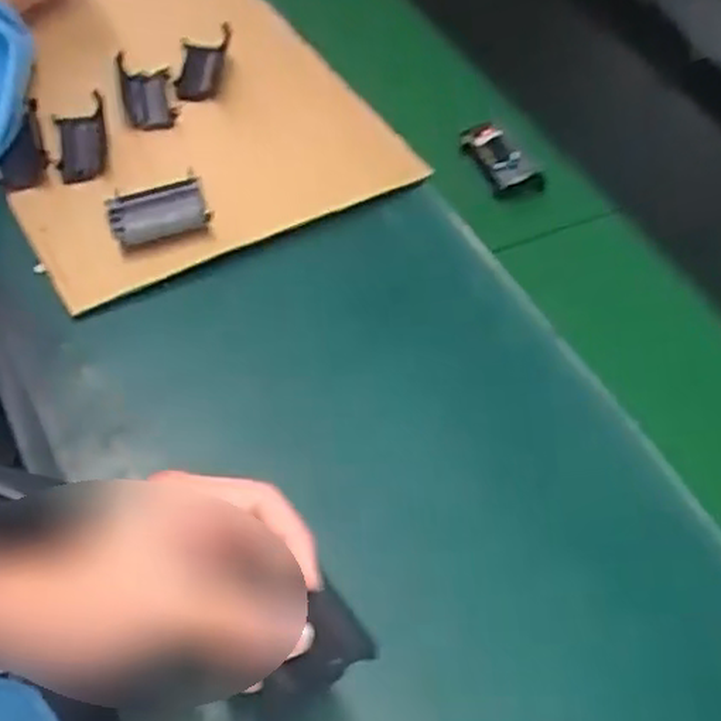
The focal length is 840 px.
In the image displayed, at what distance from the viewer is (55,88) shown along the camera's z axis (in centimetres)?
66.1

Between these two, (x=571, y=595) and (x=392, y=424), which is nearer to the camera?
(x=571, y=595)

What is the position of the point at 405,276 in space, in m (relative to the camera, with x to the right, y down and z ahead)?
(0.029, -0.058, 0.604)

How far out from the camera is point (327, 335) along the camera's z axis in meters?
0.580

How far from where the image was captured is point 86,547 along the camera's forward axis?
1.205ft

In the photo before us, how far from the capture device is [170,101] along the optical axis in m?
0.695

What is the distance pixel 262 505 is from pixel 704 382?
13.74 inches

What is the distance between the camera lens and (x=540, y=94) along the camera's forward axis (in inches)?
35.27

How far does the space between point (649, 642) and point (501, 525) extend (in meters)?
0.099

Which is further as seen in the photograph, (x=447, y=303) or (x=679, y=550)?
(x=447, y=303)

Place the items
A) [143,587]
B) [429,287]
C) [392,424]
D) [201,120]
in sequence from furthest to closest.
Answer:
[201,120], [429,287], [392,424], [143,587]

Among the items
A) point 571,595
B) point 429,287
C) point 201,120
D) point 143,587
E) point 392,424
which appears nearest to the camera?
point 143,587

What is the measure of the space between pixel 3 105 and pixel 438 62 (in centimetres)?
47.1

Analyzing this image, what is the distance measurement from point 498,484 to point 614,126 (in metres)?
0.517

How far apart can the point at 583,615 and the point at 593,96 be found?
58.4 cm

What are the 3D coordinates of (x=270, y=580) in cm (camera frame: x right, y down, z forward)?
(-4.0, 9.7, 36.1)

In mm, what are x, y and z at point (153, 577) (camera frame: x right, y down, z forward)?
(-93, 98, 364)

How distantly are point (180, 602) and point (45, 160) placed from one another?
39.2cm

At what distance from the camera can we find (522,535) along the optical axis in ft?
1.628

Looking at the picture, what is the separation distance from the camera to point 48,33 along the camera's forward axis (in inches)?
27.78

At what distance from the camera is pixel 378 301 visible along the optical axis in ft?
1.952

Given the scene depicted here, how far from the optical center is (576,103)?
2.943ft
